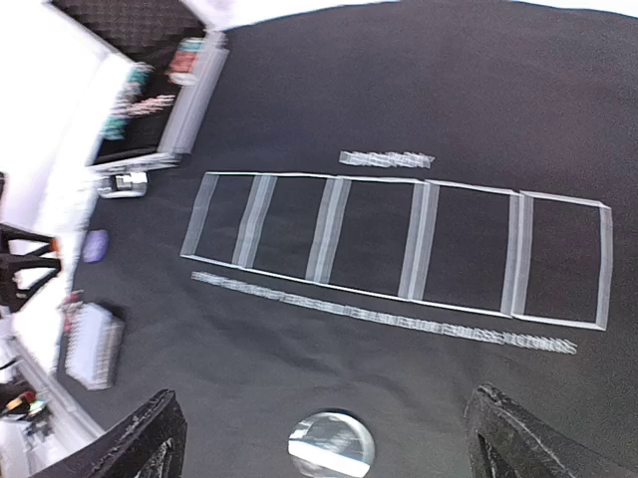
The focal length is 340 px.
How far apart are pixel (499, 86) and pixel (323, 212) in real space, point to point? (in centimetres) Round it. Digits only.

20

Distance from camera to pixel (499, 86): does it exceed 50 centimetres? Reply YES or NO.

NO

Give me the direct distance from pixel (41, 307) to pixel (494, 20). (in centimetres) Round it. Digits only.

80

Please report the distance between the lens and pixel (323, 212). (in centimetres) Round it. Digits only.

29

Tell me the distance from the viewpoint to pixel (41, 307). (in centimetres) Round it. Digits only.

46

